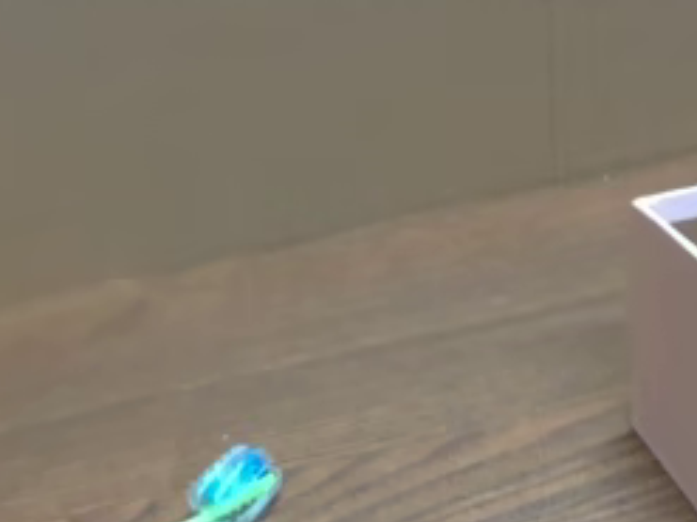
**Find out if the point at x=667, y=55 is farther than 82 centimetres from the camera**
no

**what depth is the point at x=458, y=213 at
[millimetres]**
627 millimetres

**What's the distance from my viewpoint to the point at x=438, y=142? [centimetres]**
61.8 centimetres

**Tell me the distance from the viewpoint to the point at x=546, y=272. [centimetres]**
53.2 centimetres

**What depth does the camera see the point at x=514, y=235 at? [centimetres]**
58.2 centimetres

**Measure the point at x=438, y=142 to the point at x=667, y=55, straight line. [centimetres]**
15.6 centimetres

